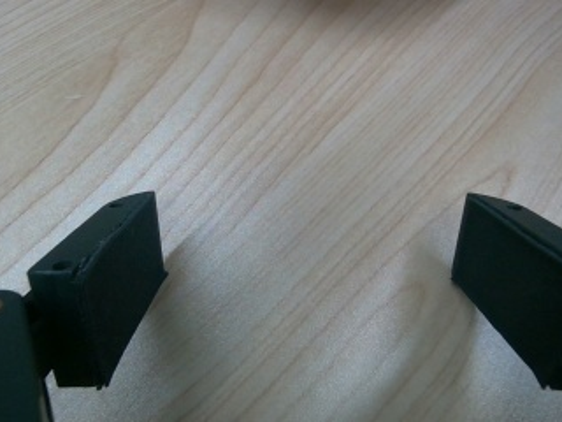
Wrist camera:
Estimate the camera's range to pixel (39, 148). 0.121 meters
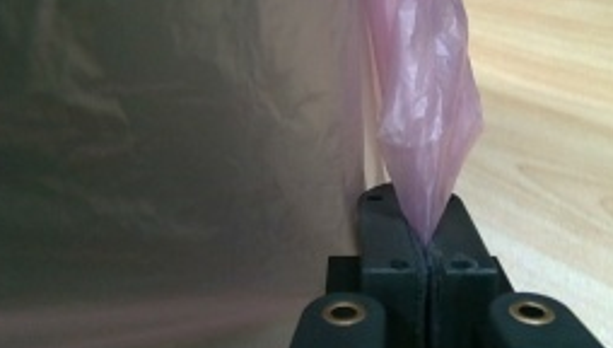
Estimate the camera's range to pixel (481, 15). 0.318 meters
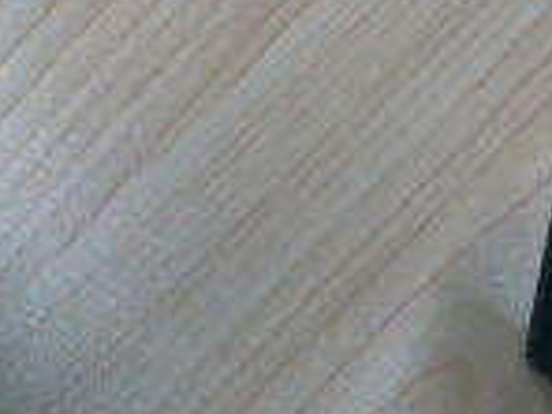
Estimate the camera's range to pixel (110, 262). 0.106 meters
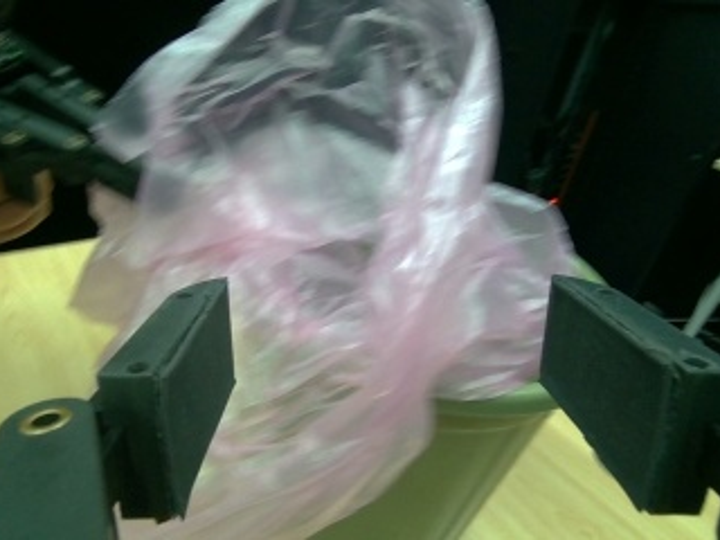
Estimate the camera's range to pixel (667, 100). 1.584 meters
